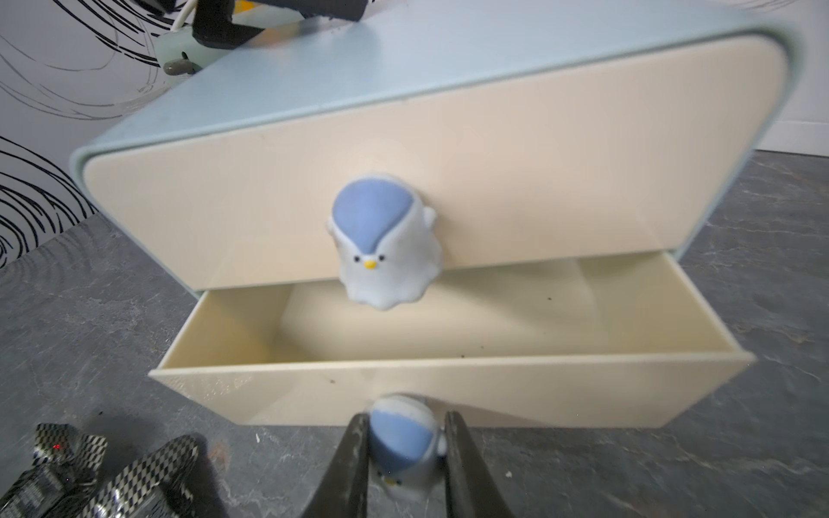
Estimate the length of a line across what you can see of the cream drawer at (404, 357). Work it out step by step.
Real size: about 16.6 cm
Edge pixels: (152, 376), (729, 334)
Size in the image = sqrt((729 - 152)^2 + (376 - 334)^2) = 579 px
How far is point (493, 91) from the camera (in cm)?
6.0
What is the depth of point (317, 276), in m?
0.103
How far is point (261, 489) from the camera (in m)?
0.164
